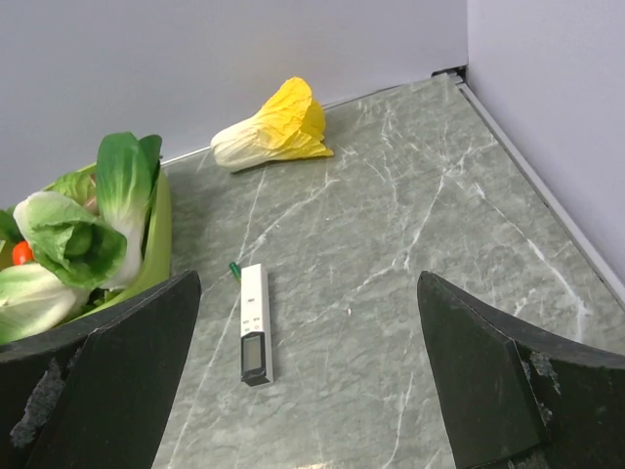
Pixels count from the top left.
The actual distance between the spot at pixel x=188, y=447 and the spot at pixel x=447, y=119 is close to 573 millimeters.
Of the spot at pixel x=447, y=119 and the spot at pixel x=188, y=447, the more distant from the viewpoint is the spot at pixel x=447, y=119.
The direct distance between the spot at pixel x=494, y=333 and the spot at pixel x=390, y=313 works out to 358 millimeters.
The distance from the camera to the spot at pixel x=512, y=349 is 76 millimeters.
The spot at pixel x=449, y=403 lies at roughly 111 millimeters from the camera.
